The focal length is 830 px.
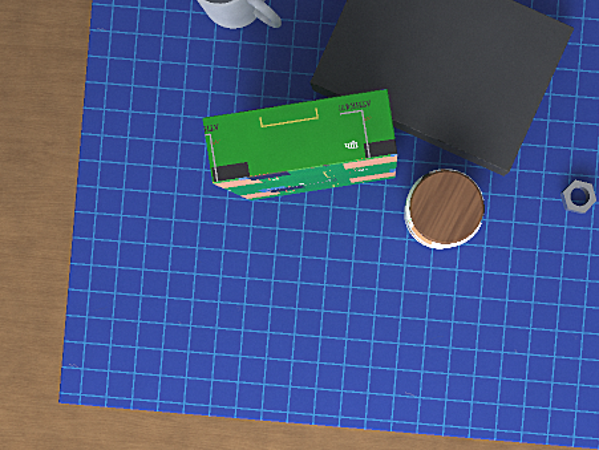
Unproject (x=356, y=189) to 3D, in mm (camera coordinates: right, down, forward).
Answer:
(63, -39, 915)

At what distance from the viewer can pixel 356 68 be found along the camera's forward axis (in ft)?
2.878

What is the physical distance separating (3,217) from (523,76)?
3.998 ft

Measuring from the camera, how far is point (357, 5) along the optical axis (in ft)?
2.886

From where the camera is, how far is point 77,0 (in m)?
1.745

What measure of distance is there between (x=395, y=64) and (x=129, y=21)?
30.0 centimetres

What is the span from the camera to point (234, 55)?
0.935m

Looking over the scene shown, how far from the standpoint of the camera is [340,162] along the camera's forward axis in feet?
2.336

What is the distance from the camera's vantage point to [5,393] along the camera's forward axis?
172.7cm

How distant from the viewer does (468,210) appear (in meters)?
0.794

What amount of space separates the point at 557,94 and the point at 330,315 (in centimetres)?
34.7

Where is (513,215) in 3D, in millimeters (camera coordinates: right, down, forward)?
(234, -11, 896)

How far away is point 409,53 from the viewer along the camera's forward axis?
872mm

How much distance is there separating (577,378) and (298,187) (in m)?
0.368

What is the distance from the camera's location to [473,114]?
863 mm

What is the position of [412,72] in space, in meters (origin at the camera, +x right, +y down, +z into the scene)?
(0.118, -0.160, 0.871)
